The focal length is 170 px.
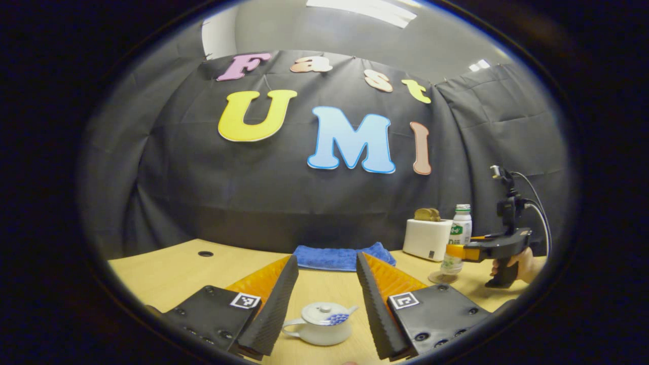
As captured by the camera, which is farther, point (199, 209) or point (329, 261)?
point (199, 209)

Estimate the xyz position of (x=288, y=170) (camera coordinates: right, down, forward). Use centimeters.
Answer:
(-13.2, -6.3, 60.5)

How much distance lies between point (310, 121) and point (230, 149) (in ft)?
1.190

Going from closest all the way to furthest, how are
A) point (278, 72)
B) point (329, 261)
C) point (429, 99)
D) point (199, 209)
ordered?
point (329, 261), point (199, 209), point (278, 72), point (429, 99)

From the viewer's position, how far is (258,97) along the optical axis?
63.2 cm

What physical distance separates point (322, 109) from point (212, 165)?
21.66 inches

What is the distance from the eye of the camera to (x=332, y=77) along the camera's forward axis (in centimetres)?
70.2

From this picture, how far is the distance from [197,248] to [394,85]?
1406mm

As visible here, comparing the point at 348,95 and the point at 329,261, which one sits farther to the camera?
the point at 348,95

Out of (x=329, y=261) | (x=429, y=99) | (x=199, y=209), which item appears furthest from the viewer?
(x=429, y=99)

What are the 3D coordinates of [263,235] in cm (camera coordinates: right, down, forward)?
(-23.3, 22.7, 58.1)

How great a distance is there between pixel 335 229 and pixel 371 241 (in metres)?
0.174

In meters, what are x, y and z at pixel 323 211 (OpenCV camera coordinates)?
(0.001, 0.114, 0.606)

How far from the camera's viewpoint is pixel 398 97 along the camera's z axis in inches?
29.12

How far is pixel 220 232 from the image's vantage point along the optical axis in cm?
56.3

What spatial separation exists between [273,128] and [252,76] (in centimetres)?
47.0

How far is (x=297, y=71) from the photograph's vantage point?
0.695m

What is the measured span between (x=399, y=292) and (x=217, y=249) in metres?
0.694

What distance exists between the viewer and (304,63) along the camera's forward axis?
0.713 metres

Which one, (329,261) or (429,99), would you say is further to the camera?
(429,99)

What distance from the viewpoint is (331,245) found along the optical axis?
1.995ft

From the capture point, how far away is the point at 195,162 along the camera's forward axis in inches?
21.64

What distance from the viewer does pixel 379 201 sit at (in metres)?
0.639
